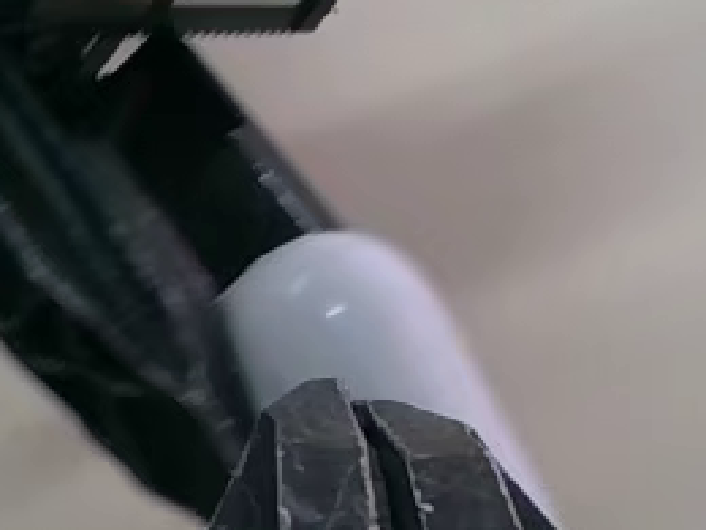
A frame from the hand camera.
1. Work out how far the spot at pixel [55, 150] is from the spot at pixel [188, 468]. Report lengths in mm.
The spot at pixel [188, 468] lies at a distance from the spot at pixel [55, 150] of about 40 mm.
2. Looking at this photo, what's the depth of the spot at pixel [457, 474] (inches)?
The camera is separated from the spot at pixel [457, 474] by 3.0 in.
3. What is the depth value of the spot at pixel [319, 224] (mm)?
Relative to the camera, the spot at pixel [319, 224] sits at a depth of 142 mm.
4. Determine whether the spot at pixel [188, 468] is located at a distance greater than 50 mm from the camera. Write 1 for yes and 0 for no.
1
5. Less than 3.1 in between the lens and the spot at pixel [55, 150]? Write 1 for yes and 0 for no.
0
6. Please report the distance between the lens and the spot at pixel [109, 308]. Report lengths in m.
The spot at pixel [109, 308] sits 0.114 m from the camera.
